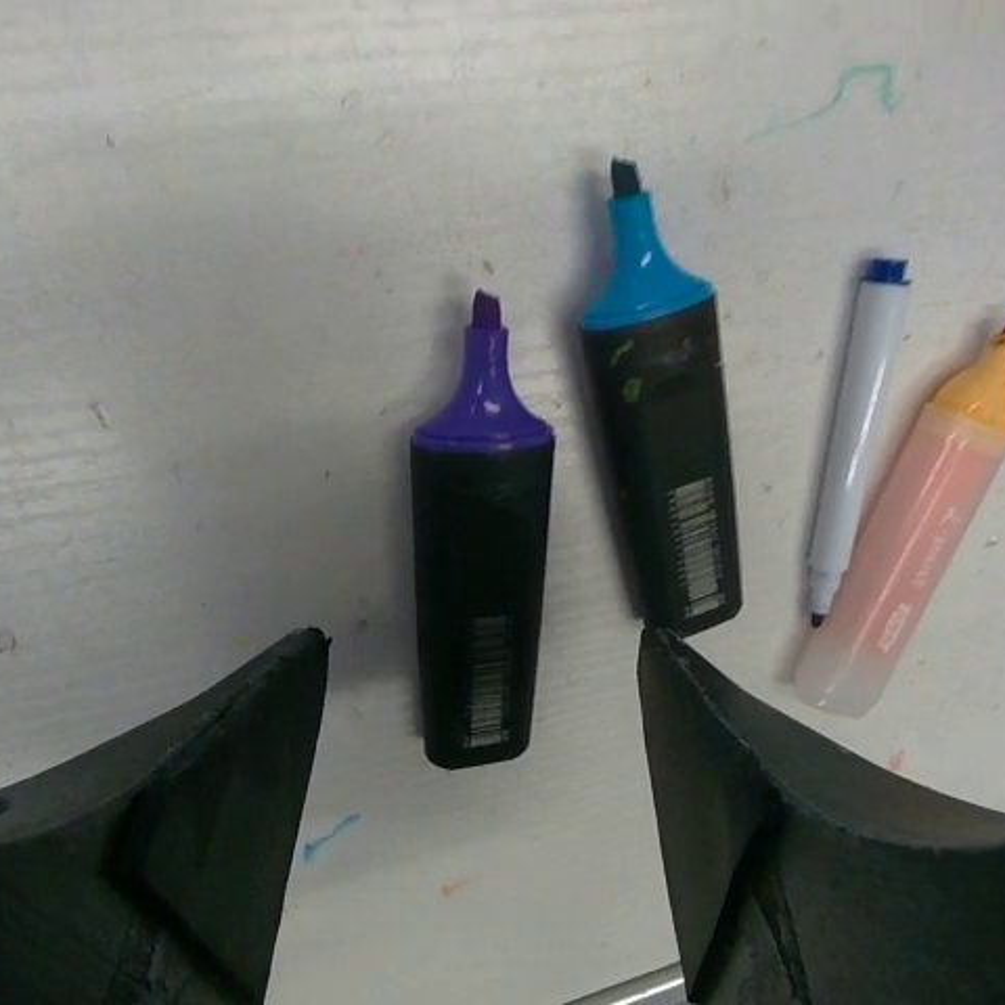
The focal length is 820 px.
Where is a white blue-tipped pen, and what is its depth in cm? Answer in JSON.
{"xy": [882, 298], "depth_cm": 17.0}
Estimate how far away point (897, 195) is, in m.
0.171
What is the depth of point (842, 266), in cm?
17.3
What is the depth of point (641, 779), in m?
0.205
